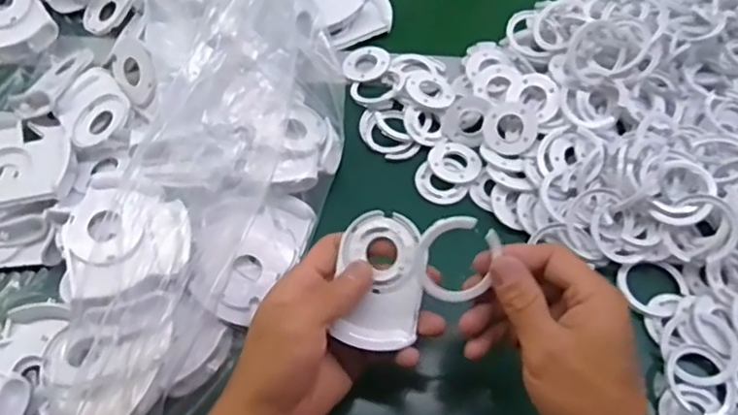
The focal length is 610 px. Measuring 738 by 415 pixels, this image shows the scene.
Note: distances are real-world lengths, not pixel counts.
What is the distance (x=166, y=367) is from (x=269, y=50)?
248 mm

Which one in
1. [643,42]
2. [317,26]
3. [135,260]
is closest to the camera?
[135,260]

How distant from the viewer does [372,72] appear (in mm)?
558

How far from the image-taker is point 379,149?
0.52 metres

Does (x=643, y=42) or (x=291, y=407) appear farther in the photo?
(x=643, y=42)

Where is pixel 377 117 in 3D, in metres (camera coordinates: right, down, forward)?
(0.007, -0.079, 0.532)

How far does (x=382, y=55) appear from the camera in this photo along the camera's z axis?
0.56 metres

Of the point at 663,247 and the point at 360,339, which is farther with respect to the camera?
the point at 663,247

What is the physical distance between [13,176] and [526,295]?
0.41m

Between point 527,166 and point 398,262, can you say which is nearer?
point 398,262

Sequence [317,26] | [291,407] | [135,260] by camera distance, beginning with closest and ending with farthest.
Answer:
1. [291,407]
2. [135,260]
3. [317,26]

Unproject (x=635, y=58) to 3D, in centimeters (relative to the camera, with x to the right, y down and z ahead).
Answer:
(21.3, -11.9, 48.5)

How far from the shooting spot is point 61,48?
587 mm

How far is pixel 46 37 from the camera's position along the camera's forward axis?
1.872 ft

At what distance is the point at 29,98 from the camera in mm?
519

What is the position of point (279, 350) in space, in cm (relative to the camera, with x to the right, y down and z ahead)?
(-5.2, 8.3, 35.2)

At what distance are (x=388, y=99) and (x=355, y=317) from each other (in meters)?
0.23

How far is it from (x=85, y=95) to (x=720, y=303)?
0.53 meters

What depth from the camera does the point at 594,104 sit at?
1.678ft

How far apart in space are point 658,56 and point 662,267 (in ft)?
0.56

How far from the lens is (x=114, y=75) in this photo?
1.709ft

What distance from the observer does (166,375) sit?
40.1 cm

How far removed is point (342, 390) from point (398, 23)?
1.739ft
